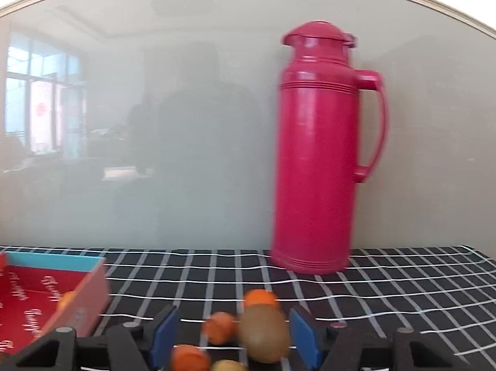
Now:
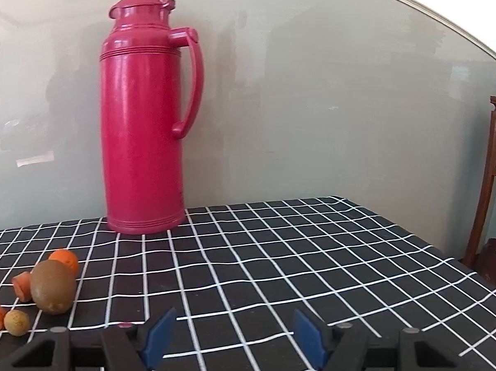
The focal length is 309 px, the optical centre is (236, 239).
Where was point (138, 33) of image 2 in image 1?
[324, 68]
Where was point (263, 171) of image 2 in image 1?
[410, 217]
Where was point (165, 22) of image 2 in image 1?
[347, 60]
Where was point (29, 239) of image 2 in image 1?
[183, 265]
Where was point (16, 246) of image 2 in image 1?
[170, 272]
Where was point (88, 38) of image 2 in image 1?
[251, 60]
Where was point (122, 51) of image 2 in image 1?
[307, 84]
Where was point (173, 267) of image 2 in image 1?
[366, 315]
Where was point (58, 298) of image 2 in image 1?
[281, 347]
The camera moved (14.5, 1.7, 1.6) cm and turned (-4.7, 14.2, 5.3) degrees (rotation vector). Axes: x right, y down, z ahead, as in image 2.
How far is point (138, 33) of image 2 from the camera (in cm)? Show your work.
Same point in image 1: (324, 68)
Lens distortion: too large to triangulate
Depth ≈ 34.4 cm
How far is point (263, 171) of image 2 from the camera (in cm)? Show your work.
Same point in image 1: (410, 217)
Lens distortion: too large to triangulate
Depth ≈ 59.5 cm
